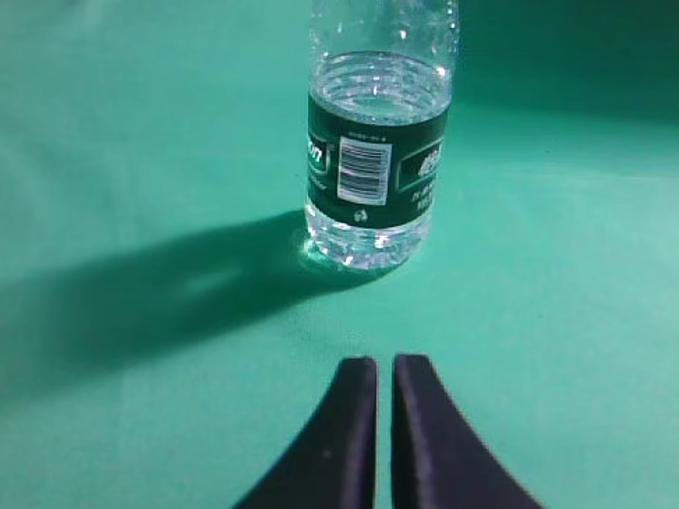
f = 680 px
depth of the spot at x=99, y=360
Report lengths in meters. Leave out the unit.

0.277

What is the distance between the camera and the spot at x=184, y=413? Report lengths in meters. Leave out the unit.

0.260

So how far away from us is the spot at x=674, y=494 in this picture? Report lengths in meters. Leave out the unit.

0.240

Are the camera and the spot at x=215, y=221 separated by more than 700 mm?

Nope.

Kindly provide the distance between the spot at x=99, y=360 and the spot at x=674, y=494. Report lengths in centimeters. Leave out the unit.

21.8

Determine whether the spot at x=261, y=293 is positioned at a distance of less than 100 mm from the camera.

Nope.

